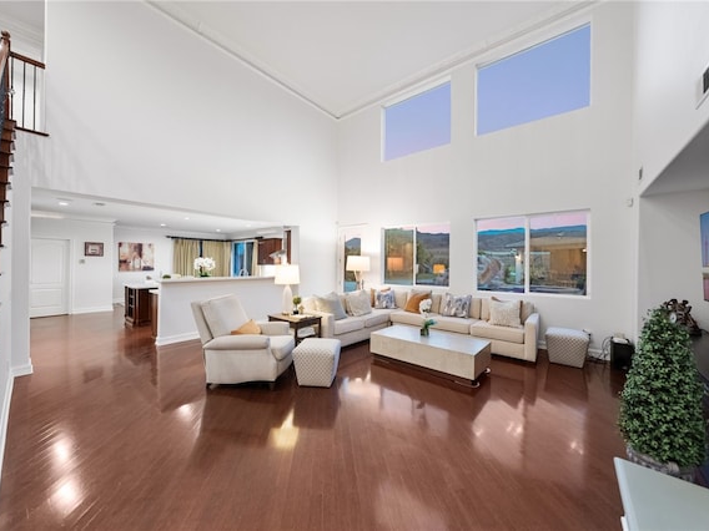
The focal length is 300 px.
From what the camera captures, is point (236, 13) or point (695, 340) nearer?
point (695, 340)

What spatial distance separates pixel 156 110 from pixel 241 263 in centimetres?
572

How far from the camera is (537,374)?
145 inches

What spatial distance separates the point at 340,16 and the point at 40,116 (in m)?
4.25

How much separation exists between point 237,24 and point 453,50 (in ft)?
12.2

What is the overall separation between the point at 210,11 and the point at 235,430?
5.86 m

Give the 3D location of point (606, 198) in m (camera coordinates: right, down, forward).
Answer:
(3.58, -0.95, 4.28)

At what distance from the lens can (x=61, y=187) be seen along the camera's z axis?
3659 millimetres

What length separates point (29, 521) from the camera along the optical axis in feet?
4.99

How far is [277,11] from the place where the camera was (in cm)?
451

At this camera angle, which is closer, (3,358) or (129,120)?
(3,358)

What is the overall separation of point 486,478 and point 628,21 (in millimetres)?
5945

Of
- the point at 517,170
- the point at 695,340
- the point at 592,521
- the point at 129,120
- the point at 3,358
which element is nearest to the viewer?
the point at 592,521

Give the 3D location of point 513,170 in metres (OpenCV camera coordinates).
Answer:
(2.66, -1.60, 5.01)

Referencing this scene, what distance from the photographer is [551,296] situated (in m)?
4.69

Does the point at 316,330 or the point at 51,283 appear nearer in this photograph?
the point at 316,330

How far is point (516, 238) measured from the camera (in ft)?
16.6

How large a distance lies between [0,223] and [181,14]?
4.49 meters

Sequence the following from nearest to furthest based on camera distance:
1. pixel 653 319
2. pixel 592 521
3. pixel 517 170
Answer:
pixel 592 521
pixel 653 319
pixel 517 170

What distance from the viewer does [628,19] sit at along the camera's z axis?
4.11 metres

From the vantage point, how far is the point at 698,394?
1655mm

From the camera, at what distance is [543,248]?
190 inches

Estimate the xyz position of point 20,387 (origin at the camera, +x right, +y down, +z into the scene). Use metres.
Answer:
(-3.48, 1.27, 3.04)
